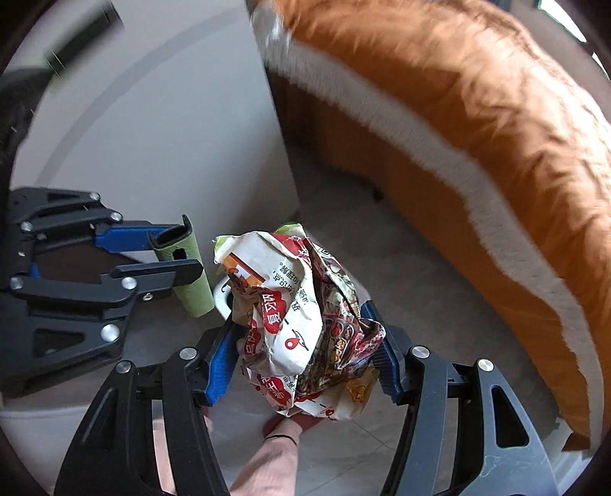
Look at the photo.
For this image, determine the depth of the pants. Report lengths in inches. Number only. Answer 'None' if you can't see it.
None
Give the pixel coordinates of a crumpled red-and-white food wrapper. Answer 'None' if you can't see it.
column 298, row 324
